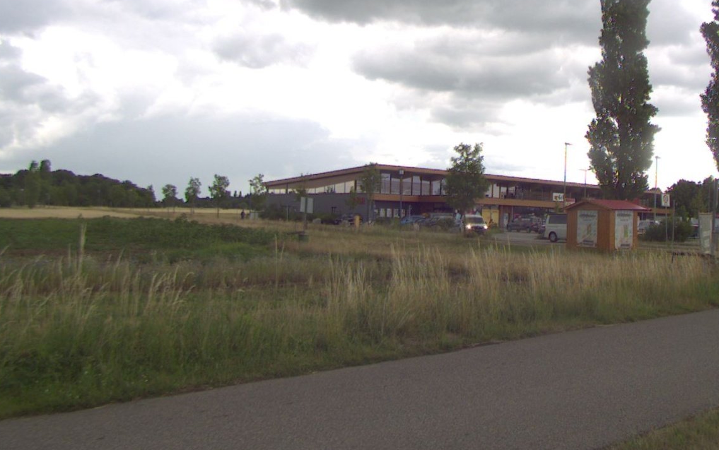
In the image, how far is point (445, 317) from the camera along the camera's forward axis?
780cm

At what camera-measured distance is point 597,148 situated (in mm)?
35993

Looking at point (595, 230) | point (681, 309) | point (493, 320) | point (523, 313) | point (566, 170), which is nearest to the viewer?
point (493, 320)

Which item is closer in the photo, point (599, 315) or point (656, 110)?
point (599, 315)

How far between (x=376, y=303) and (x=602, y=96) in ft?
105

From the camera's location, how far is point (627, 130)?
3487cm

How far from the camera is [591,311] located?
9.16 meters

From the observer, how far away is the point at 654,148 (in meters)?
35.3

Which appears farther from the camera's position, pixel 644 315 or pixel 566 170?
pixel 566 170

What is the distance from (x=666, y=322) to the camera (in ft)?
28.4

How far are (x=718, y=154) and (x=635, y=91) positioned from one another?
6.79m

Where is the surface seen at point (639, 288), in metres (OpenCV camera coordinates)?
(4.91, 1.07, 10.48)

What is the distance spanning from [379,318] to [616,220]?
22816 millimetres

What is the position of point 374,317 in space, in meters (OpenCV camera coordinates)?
(0.21, 1.09, 7.68)

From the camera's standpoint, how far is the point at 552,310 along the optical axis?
8.84 metres

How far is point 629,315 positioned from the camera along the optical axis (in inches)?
359

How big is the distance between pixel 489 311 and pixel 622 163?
101ft

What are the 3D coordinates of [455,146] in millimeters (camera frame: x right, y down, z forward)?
(7571, -5917, 48323)

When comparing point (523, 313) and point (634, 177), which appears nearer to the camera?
point (523, 313)

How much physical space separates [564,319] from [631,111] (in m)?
30.2

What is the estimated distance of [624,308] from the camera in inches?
376

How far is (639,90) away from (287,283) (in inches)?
1077

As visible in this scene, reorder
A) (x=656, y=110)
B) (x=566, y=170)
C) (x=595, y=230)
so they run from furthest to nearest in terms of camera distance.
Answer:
1. (x=566, y=170)
2. (x=656, y=110)
3. (x=595, y=230)
